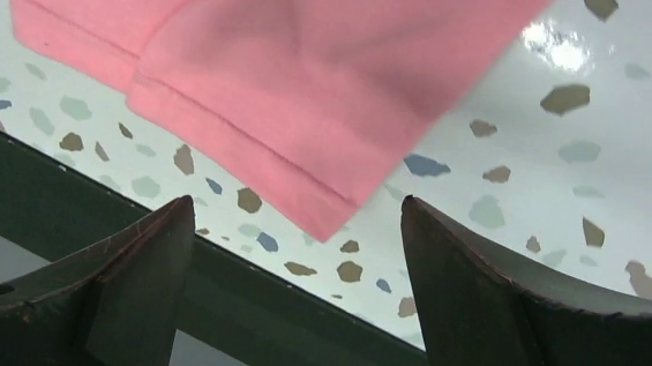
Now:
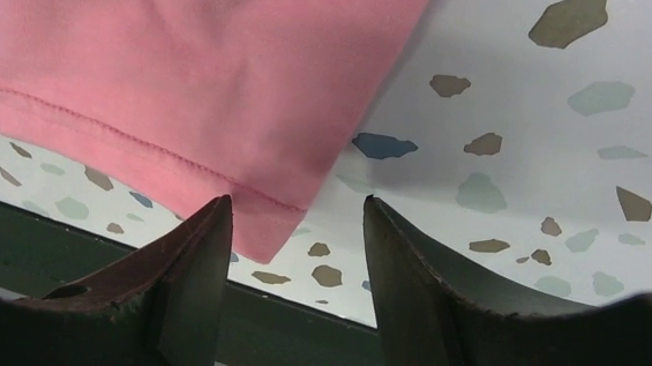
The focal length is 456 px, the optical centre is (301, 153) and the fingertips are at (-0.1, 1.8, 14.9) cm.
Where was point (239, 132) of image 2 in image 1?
[325, 139]
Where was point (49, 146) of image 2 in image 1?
[172, 129]
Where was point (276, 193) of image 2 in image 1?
[341, 189]
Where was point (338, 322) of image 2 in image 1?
[345, 317]
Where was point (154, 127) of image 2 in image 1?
[262, 126]
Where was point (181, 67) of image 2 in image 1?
[300, 88]
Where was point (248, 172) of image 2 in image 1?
[323, 170]
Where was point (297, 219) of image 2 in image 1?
[351, 213]
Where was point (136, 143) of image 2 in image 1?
[244, 137]
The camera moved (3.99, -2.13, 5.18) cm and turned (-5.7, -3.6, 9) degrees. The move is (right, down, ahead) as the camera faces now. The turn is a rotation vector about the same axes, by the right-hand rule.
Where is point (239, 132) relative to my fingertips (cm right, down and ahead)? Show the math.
Match in image 1: (325, 139)
Lens distortion: small
With the camera's turn undone = (325, 139) rotated by (5.7, 3.6, -9) degrees = (348, 87)
Shift in x = 348 − 239 = 109 px
Pixels from centre = 348 − 301 = 47 px
Depth = (focal length × move right − pixels from centre × move ahead) / shift = (456 × 3.99 − 47 × 5.18) / 109 = (1819.44 − 243.46) / 109 = 1575.98 / 109 = 14.5 cm
Right of the camera = (x − centre x) × depth / focal length = (239 − 301) × 14.5 / 456 = -2.0 cm
Down from the camera = (y − centre y) × depth / focal length = (132 − 153) × 14.5 / 456 = -0.7 cm
From the fingertips = (right, down, depth) − fingertips = (-2.0, -0.7, 14.5) − (-0.1, 1.8, 14.9) = (-1.9, -2.5, -0.4) cm
Between the fingers? no
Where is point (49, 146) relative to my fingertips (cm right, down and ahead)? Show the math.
Match in image 1: (172, 129)
Lens distortion: small
With the camera's turn undone = (172, 129) rotated by (5.7, 3.6, -9) degrees = (196, 102)
Shift in x = 196 − 49 = 147 px
Pixels from centre = 196 − 301 = -105 px
Depth = (focal length × move right − pixels from centre × move ahead) / shift = (456 × 3.99 − (-105) × 5.18) / 147 = (1819.44 − (-543.9)) / 147 = 2363.34 / 147 = 16.1 cm
Right of the camera = (x − centre x) × depth / focal length = (49 − 301) × 16.1 / 456 = -8.9 cm
Down from the camera = (y − centre y) × depth / focal length = (146 − 153) × 16.1 / 456 = -0.2 cm
From the fingertips = (right, down, depth) − fingertips = (-8.9, -0.2, 16.1) − (-0.1, 1.8, 14.9) = (-8.8, -2.0, 1.2) cm
Between the fingers? no
